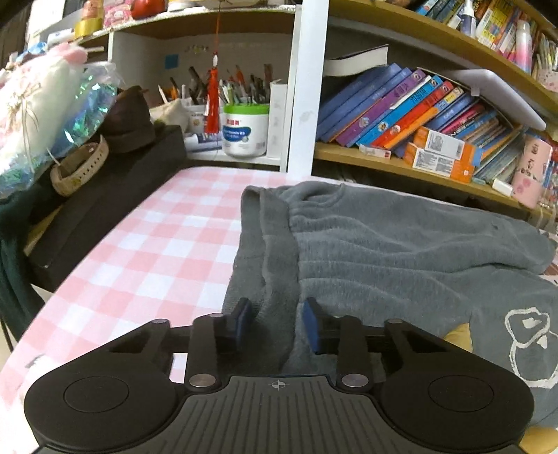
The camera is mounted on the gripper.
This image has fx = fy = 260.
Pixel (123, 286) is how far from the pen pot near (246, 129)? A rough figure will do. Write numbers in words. thirty-six centimetres
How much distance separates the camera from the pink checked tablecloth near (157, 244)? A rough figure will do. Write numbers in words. twenty-three centimetres
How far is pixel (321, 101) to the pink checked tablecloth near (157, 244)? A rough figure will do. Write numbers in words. thirty-nine centimetres
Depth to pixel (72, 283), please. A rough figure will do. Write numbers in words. seventeen centimetres
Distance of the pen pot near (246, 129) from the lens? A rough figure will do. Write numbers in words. forty-four centimetres
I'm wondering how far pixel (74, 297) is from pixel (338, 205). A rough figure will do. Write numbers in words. twenty-seven centimetres
